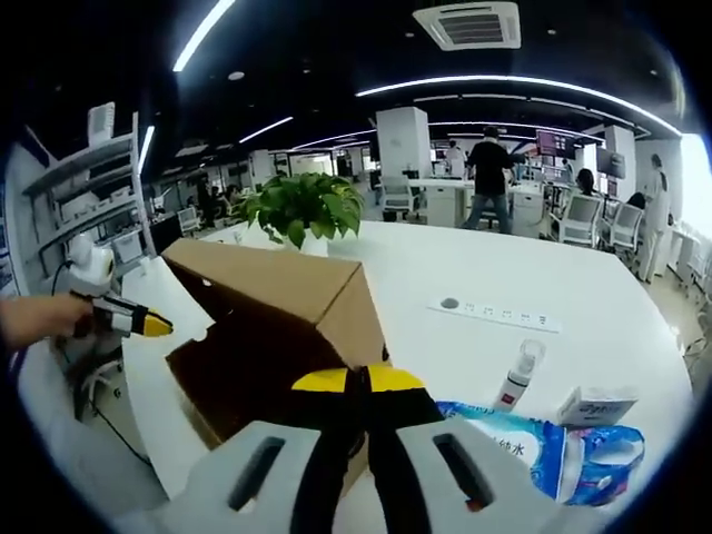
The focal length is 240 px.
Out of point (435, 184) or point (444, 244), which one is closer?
point (444, 244)

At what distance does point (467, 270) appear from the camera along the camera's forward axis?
1.947ft

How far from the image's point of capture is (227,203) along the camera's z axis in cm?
506.0

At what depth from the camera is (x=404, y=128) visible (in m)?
4.833

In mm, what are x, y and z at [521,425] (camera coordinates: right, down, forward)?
(179, 177, 160)

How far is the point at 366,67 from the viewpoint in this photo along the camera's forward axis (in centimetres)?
259.1

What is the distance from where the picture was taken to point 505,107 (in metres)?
3.863

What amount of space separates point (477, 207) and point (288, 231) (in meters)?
2.536

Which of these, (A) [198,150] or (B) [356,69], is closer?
(B) [356,69]

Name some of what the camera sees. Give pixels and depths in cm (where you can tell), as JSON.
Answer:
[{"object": "small white bottle", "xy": [517, 373], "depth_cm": 17.9}, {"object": "little white carton", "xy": [595, 406]}, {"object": "person", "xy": [487, 178], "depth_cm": 222.9}, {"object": "flat white power strip", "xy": [501, 317], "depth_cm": 39.5}, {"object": "potted plant", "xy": [300, 211], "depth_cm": 61.8}]

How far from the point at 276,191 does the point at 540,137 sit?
3201mm

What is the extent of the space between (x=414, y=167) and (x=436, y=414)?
18.560 feet

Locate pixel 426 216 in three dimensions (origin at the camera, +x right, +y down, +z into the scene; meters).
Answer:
(1.005, -0.674, 3.249)

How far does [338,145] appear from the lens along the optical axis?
221.88 inches

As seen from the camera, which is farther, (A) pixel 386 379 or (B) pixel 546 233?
(B) pixel 546 233

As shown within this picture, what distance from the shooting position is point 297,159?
5.542 meters

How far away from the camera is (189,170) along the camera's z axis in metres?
4.751

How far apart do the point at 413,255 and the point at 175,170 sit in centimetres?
667.3
